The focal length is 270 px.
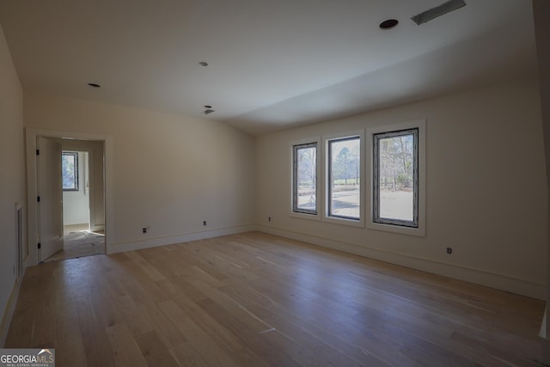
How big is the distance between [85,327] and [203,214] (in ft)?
12.0

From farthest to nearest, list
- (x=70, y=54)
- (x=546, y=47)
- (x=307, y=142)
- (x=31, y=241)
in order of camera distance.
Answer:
1. (x=307, y=142)
2. (x=31, y=241)
3. (x=70, y=54)
4. (x=546, y=47)

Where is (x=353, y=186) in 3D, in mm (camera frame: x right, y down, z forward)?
(1426, 47, 4922)

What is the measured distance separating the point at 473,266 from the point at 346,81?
2.91 metres

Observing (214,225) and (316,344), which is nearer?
(316,344)

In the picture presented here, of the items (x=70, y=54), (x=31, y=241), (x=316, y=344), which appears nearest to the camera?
(x=316, y=344)

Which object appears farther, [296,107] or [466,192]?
[296,107]

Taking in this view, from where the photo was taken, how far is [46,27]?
2420 mm

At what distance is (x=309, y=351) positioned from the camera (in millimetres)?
2068

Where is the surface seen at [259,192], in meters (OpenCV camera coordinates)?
(-0.40, 0.24, 6.89)

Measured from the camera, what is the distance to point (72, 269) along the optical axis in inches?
157

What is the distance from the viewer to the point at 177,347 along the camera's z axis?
2.12 metres

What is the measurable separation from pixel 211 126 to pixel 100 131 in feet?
7.12

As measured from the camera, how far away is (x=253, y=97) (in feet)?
14.7

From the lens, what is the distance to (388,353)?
6.70 ft

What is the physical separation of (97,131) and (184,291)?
3332 mm

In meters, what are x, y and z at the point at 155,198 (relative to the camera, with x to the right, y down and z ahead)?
(-2.36, 0.29, 5.34)

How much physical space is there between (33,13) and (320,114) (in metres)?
3.93

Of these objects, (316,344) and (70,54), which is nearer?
(316,344)

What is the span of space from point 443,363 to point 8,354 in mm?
3150

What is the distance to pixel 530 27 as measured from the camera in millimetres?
2295

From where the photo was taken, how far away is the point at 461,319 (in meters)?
2.54

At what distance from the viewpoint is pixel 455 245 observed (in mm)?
3576
